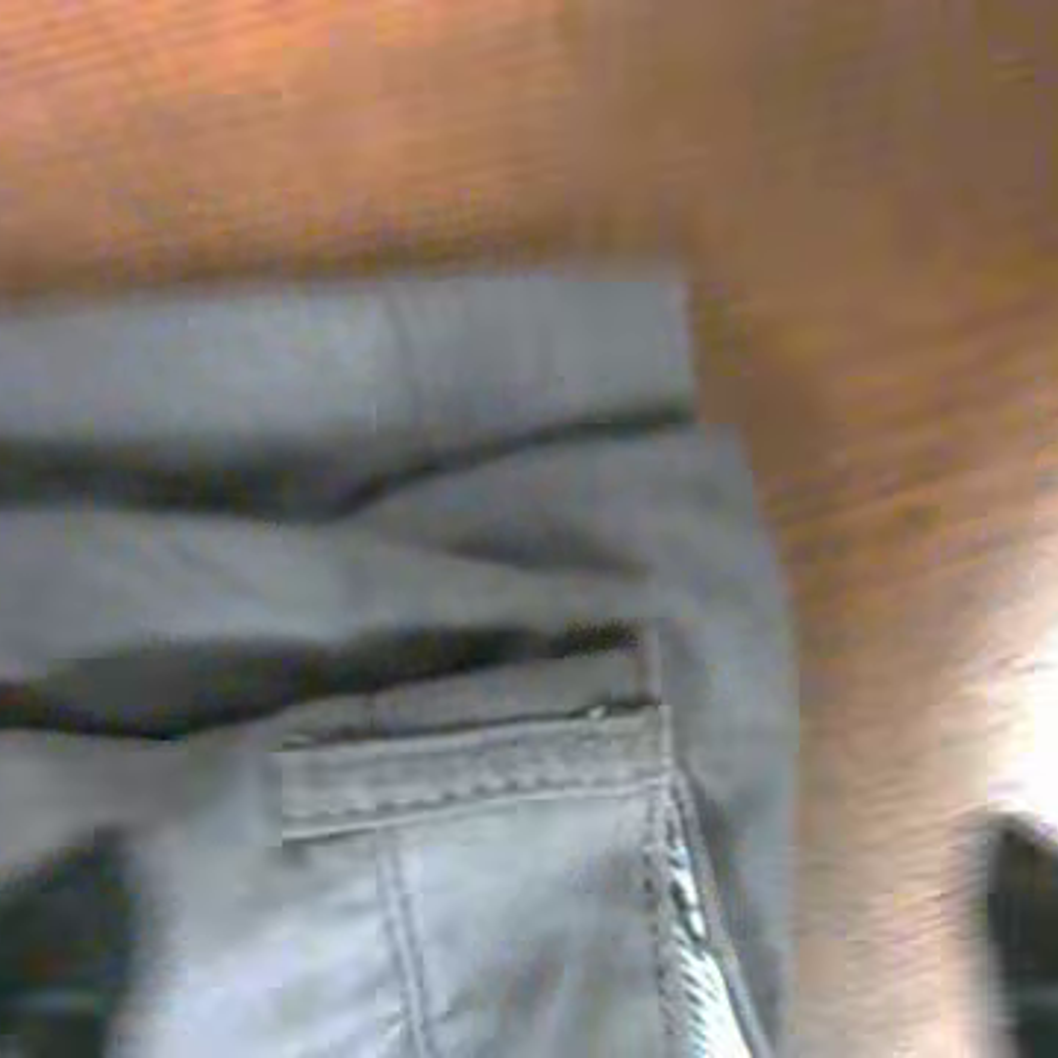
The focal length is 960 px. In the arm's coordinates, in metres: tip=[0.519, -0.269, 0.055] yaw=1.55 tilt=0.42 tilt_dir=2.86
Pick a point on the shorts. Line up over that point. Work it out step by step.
Shorts: pixel (418, 733)
Where the gripper would land: (527, 744)
Offset right in the picture ≈ -0.016 m
Offset up in the picture ≈ 0.002 m
Picture right, in the arm's axes = (cos(yaw), sin(yaw)) = (cos(1.55), sin(1.55)) = (0.021, 1.000)
Picture up, in the arm's axes = (-sin(yaw), cos(yaw)) = (-1.000, 0.021)
Move = offset right × picture right + offset up × picture up = -0.016 × (0.021, 1.000) + 0.002 × (-1.000, 0.021) = (-0.002, -0.016) m
Target = tip + move = (0.519, -0.269) + (-0.002, -0.016) = (0.517, -0.285) m
Length of the move = √((-0.002)² + (-0.016)²) = 0.016 m
Already lined up (within 0.02 m)? 0.016 < 0.02, so yes
